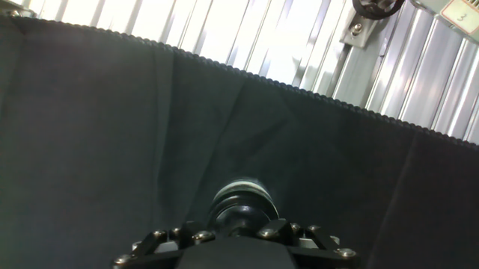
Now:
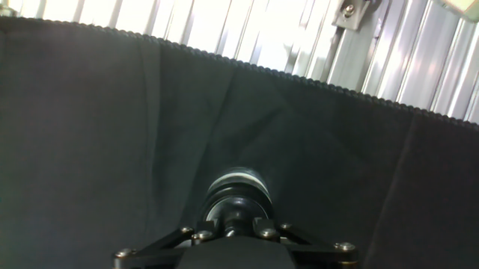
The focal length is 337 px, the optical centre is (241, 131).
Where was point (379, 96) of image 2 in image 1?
[382, 113]
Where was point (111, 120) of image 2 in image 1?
[121, 123]
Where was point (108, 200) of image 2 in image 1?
[113, 202]
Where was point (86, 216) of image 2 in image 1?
[90, 217]
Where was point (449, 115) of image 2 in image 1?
[449, 134]
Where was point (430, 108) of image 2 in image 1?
[431, 127]
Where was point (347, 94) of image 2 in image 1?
[352, 110]
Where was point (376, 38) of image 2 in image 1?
[382, 56]
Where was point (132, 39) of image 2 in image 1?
[147, 46]
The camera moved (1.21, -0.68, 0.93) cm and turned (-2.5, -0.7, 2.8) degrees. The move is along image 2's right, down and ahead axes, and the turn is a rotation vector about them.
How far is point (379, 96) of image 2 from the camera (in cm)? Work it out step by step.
Match in image 1: (382, 113)
Lens distortion: small
With the camera's turn undone = (382, 113) rotated by (2.5, 0.7, -2.8) degrees = (386, 91)
Disparity in x = 386 − 379 = 7 px, too small to triangulate
Depth by eye ≈ 35.9 cm
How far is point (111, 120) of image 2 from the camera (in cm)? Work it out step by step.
Match in image 1: (121, 123)
Lens distortion: small
With the camera's turn undone = (121, 123) rotated by (2.5, 0.7, -2.8) degrees = (125, 114)
Disparity in x = 125 − 111 = 14 px
Pixels from centre = 125 − 241 = -116 px
Depth = (focal length × move right − pixels from centre × move ahead) / disparity = (337 × 1.21 − (-116) × 0.93) / 14 = (407.77 − (-107.88)) / 14 = 515.65 / 14 = 36.8 cm
